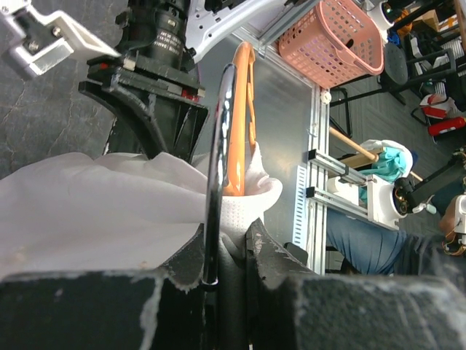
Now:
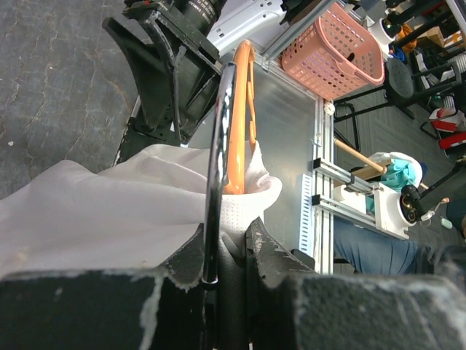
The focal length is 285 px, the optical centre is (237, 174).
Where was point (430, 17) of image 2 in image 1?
[428, 1]
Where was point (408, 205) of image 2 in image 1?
[401, 198]
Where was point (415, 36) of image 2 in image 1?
[411, 20]
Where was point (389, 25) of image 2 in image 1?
[389, 10]
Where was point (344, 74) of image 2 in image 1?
[342, 62]
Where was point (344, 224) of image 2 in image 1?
[336, 215]
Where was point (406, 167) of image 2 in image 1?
[397, 155]
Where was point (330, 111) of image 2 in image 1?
[326, 99]
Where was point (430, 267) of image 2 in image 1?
[416, 257]
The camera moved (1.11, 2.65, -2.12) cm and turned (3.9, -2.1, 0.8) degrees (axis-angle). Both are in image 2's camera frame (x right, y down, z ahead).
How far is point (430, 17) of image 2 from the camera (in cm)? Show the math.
In image 1: (428, 1)
Lens distortion: small
Without the rotation = (428, 1) rotated by (-3.9, 2.1, -0.8) degrees = (433, 20)
Parallax in x = 433 - 430 = 3 px, too small to triangulate
Estimated depth ~ 354.6 cm
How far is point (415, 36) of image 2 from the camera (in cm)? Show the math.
In image 1: (411, 20)
Lens distortion: small
Without the rotation = (411, 20) rotated by (-3.9, 2.1, -0.8) degrees = (417, 39)
Parallax in y = 39 - 36 = 3 px, too small to triangulate
Estimated depth ~ 328.9 cm
